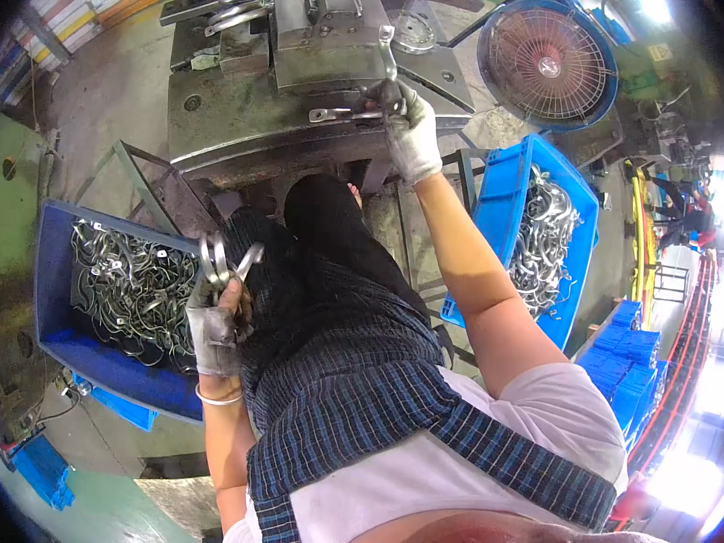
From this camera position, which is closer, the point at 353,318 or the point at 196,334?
the point at 196,334

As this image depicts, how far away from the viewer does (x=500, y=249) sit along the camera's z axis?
1.665 feet

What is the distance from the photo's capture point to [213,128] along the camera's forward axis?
26.4cm

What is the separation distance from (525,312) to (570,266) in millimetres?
463

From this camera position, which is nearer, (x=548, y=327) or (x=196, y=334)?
(x=196, y=334)

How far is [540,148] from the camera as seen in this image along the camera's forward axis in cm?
54.0

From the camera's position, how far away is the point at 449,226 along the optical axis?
0.303 meters

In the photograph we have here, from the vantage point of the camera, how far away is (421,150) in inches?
10.33

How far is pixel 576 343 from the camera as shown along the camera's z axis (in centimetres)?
149.5

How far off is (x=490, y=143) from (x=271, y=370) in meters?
1.402

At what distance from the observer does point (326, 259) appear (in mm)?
490

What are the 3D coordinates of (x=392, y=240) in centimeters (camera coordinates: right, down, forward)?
(12.6, -12.9, 114.1)

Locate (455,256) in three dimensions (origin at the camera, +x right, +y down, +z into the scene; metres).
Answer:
(0.109, -0.017, 0.311)

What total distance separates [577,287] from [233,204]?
0.978 meters

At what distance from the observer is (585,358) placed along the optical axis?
51.68 inches

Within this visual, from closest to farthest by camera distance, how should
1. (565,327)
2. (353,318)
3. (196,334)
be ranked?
1. (196,334)
2. (353,318)
3. (565,327)

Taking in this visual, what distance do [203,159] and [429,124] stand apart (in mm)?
273

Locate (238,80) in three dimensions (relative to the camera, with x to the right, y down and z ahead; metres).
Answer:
(-0.156, -0.236, 0.262)

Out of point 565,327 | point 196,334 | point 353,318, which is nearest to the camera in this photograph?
point 196,334

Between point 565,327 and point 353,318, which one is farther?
point 565,327

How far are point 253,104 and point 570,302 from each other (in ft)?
2.655

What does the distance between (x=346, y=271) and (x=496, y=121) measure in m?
1.351

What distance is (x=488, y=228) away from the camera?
0.563 metres
